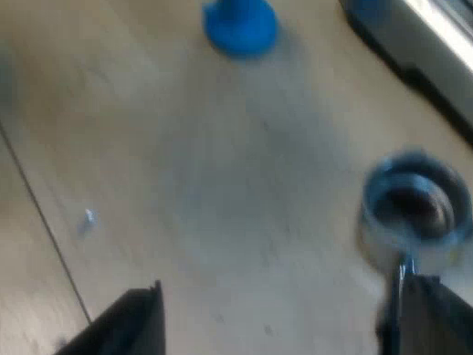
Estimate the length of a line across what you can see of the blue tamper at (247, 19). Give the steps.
Physical size ≈ 5.0 cm
Endpoints: (204, 19), (277, 19)
Size in pixels = 277 - 204 = 73 px
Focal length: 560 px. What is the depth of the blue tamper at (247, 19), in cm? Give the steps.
Depth = focal length × physical size / size in pixels = 560 × 5.0 / 73 = 38.4 cm
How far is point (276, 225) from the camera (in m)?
0.338
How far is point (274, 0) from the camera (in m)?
0.417
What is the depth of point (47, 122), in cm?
36.3
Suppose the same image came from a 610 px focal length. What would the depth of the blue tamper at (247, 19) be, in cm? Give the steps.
Depth = focal length × physical size / size in pixels = 610 × 5.0 / 73 = 41.8 cm
